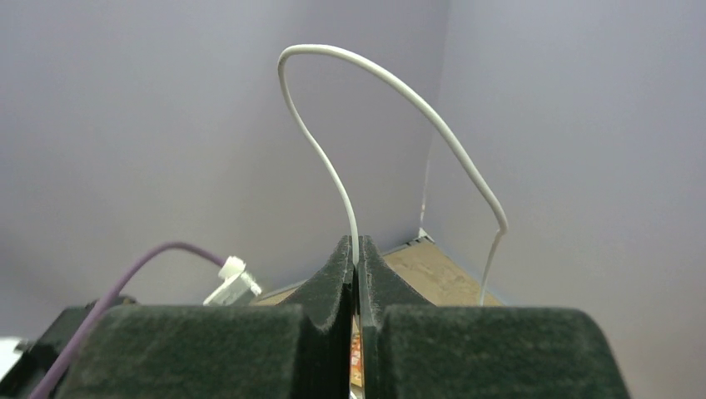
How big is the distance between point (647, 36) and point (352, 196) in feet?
1.857

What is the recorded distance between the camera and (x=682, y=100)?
420 millimetres

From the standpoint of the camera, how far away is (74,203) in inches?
21.87

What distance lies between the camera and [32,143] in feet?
1.630

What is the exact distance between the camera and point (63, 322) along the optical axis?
0.269 metres

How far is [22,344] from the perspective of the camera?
1.022 ft

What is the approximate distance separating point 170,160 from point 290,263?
34.5 centimetres

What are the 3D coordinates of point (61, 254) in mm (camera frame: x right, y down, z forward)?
(-486, 80, 581)

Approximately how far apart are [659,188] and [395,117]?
47.6 cm

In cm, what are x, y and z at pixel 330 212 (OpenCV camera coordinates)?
(-6.7, 1.6, 81.4)

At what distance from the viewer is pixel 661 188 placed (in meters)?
0.461

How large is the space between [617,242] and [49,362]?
0.664 m

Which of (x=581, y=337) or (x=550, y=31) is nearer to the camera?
(x=581, y=337)

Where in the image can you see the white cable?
(375, 70)

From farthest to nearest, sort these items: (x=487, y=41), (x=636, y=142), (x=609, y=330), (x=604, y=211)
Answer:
(x=487, y=41) → (x=609, y=330) → (x=604, y=211) → (x=636, y=142)

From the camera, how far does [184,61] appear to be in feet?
1.771

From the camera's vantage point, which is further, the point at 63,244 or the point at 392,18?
the point at 392,18

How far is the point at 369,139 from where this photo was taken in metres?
0.774
